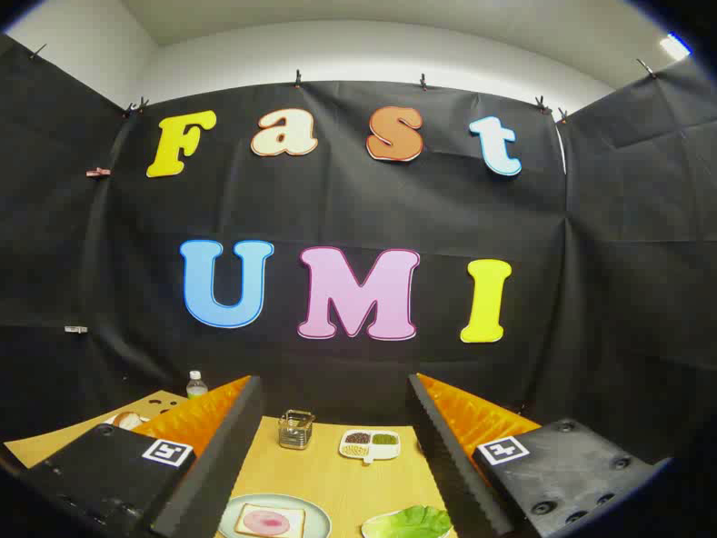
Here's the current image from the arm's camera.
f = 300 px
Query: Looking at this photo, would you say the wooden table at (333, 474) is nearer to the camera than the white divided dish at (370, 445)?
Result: Yes.
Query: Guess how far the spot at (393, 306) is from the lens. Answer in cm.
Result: The camera is 88.4 centimeters from the spot at (393, 306).
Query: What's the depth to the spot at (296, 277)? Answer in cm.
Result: Somewhere near 88.6 centimeters.
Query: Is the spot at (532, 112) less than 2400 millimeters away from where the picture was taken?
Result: Yes.
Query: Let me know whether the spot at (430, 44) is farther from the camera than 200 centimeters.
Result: No.
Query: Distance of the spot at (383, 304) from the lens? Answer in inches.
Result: Maybe 34.8 inches.
